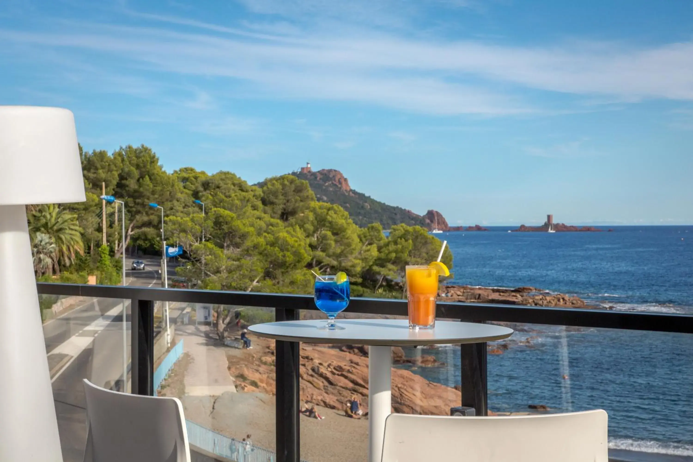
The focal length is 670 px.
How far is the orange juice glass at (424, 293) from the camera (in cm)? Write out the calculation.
Edge pixels: (421, 265), (421, 328)
Real span ≈ 15.5 cm
Span in pixels = 328 - 265 = 63 px
Distance from the camera = focal length × real span / span in pixels = 670 × 15.5 / 63 = 164.8 cm
